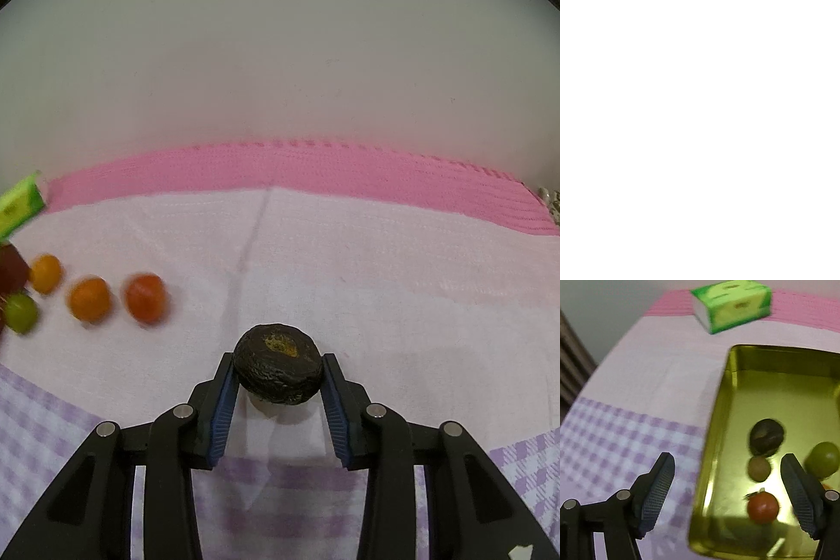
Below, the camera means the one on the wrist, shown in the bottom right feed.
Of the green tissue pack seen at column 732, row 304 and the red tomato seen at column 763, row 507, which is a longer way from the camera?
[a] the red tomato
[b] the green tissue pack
b
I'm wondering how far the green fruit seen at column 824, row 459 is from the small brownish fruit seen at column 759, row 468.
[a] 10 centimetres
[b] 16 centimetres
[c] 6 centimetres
c
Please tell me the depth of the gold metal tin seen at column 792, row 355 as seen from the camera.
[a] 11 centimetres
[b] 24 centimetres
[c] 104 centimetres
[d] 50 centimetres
b
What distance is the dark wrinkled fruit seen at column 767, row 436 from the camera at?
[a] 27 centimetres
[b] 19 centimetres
b
